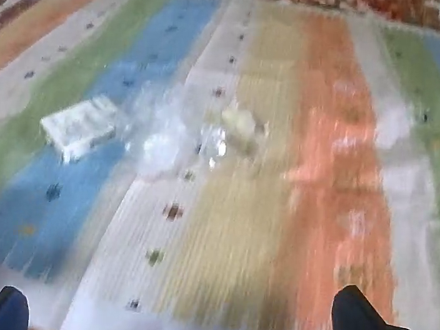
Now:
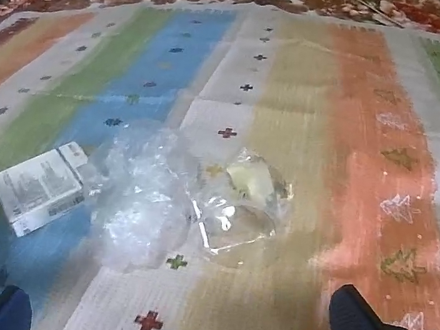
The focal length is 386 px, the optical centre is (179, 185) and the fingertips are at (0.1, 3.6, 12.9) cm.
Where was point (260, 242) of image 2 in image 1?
[246, 163]
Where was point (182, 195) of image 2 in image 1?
[190, 133]
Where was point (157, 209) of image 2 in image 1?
[177, 136]
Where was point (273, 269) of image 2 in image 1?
[256, 179]
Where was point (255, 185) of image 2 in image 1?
[242, 126]
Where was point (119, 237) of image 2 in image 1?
[149, 158]
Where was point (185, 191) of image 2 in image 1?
[194, 127]
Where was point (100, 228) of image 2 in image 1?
[132, 154]
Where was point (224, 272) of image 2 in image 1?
[222, 180]
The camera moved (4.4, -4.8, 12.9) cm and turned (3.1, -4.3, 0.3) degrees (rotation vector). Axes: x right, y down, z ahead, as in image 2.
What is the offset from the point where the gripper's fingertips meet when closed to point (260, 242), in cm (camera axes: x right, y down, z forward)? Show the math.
In image 1: (246, 163)
Lens distortion: small
Corrected for the turn = (246, 163) rotated by (-3.1, 4.3, -0.3) degrees = (276, 183)
Parallax in y = 183 - 242 = -59 px
Pixels from centre = 183 - 185 = -2 px
Depth = (focal length · move down - pixels from centre · move ahead) / parallax = (386 · (-4.8) - (-2) · 12.9) / (-59) = (-1852.8 - (-25.8)) / (-59) = -1827 / (-59) = 31.0 cm
Right of the camera ≈ 6.6 cm
Down from the camera ≈ 4.7 cm
From the fingertips = (right, down, depth) - fingertips = (6.6, 4.7, 31.0) - (0.1, 3.6, 12.9) = (6.5, 1.1, 18.1) cm
Between the fingers? no
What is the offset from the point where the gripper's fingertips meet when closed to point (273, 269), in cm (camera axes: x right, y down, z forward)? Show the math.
In image 1: (256, 179)
Lens distortion: small
Corrected for the turn = (256, 179) rotated by (-3.1, 4.3, -0.3) degrees = (287, 199)
Parallax in y = 199 - 269 = -70 px
Pixels from centre = 199 - 185 = 14 px
Depth = (focal length · move down - pixels from centre · move ahead) / parallax = (386 · (-4.8) - 14 · 12.9) / (-70) = (-1852.8 - 180.6) / (-70) = -2033.4 / (-70) = 29.0 cm
Right of the camera ≈ 7.4 cm
Down from the camera ≈ 6.6 cm
From the fingertips = (right, down, depth) - fingertips = (7.4, 6.6, 29.0) - (0.1, 3.6, 12.9) = (7.3, 3.0, 16.1) cm
Between the fingers? no
